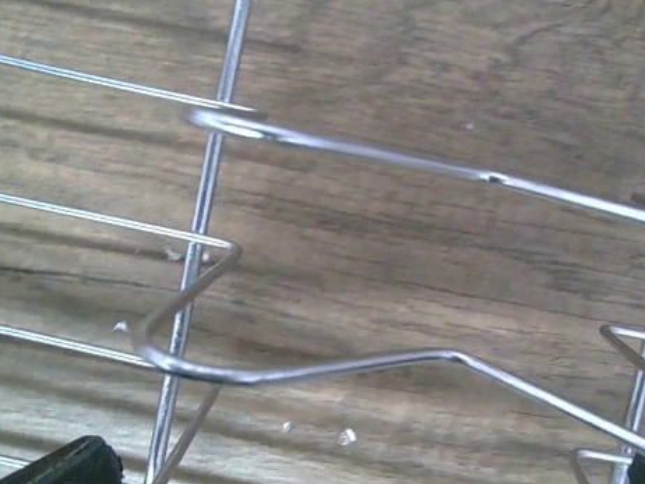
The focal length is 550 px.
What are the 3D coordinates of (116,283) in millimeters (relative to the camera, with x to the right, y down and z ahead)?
(-57, 12, 155)

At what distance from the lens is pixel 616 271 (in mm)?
148

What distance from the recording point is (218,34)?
0.15 meters

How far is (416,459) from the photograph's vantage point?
15.1 cm

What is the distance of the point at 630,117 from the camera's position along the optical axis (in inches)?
5.81

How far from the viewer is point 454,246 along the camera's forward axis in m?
0.15

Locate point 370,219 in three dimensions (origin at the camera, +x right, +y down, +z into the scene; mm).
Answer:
(14, -6, 152)

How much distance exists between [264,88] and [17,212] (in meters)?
0.08

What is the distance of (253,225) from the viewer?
0.15 metres

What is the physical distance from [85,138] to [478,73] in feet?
0.36

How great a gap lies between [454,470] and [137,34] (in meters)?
0.15

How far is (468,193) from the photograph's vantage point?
150 millimetres

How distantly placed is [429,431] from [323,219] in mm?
67

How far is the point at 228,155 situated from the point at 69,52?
51 millimetres

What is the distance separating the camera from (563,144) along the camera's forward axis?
0.15 meters

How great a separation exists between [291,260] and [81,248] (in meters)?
0.06

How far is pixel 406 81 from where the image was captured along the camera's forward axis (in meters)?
0.15

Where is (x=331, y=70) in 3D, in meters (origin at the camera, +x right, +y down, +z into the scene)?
(0.003, -0.047, 0.152)
